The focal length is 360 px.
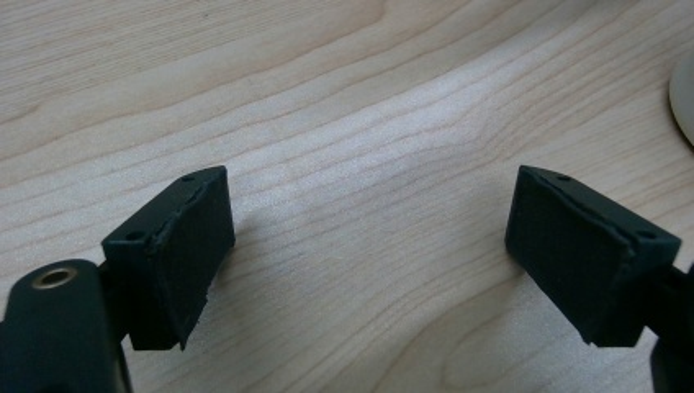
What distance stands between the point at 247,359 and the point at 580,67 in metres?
0.145

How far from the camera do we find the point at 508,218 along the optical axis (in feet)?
0.339

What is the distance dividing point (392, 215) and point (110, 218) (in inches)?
3.15

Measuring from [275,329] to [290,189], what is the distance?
3.9 centimetres

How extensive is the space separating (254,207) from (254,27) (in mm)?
74

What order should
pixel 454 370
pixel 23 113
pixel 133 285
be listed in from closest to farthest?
1. pixel 133 285
2. pixel 454 370
3. pixel 23 113

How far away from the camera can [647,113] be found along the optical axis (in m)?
0.119

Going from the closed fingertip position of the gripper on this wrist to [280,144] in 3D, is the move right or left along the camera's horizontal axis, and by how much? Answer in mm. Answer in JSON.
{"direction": "left", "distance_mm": 31}

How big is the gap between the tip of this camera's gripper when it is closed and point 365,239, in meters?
0.015

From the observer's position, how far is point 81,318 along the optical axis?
0.048 metres

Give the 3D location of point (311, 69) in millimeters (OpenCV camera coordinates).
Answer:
(-12, -44, 124)

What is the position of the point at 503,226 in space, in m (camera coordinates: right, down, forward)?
(0.046, 0.009, 0.102)

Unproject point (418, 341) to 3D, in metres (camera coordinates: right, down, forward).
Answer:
(0.018, 0.037, 0.089)

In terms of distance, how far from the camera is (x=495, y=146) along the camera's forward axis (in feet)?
0.370

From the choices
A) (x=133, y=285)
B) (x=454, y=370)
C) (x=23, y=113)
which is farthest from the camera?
(x=23, y=113)

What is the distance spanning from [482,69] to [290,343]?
110 millimetres

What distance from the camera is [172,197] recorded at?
0.071 m

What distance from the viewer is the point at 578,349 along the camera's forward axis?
8.9 centimetres

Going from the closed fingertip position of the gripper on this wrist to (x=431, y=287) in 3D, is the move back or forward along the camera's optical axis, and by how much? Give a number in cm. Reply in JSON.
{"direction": "back", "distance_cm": 1.8}

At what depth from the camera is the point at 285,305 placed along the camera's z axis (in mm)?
92

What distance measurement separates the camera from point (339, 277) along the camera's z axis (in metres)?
0.095

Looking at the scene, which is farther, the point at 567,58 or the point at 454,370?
the point at 567,58

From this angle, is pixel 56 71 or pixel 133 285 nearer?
pixel 133 285

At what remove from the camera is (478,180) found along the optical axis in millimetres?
108

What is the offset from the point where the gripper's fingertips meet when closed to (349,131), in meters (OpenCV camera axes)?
(-0.009, -0.027, 0.002)

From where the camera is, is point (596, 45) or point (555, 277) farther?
point (596, 45)

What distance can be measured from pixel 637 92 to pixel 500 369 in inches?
4.26
